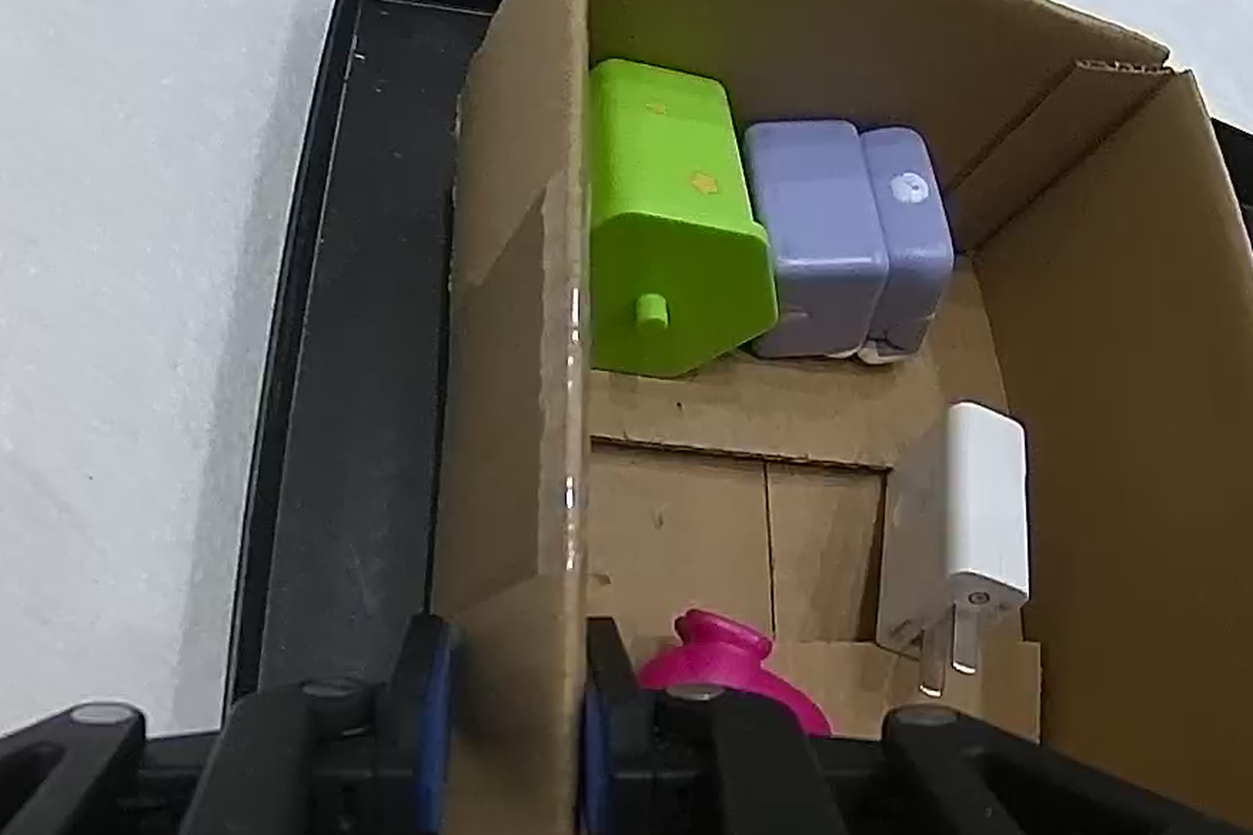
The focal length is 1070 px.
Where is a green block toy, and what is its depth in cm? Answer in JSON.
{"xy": [681, 264], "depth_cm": 21.2}
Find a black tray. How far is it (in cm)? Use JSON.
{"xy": [356, 360], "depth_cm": 24.1}
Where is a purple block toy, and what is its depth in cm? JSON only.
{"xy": [919, 251], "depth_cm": 22.4}
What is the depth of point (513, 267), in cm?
16.5
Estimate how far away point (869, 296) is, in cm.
23.1
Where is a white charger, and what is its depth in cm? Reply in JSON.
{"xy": [958, 490], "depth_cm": 21.5}
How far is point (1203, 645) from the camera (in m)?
0.18
